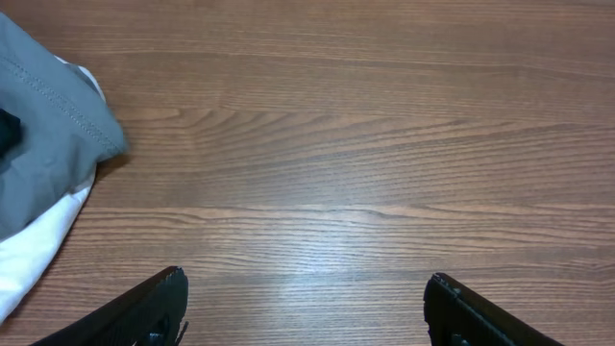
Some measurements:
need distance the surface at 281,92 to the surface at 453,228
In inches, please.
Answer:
Somewhere around 10.4 inches.
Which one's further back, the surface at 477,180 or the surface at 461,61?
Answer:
Looks like the surface at 461,61.
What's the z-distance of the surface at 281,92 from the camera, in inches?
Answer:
Approximately 15.8 inches.
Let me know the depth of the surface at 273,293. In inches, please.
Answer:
I'd estimate 12.1 inches.
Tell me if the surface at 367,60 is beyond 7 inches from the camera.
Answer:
Yes.
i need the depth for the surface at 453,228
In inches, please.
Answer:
Its depth is about 14.1 inches.
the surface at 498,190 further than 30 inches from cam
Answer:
No.
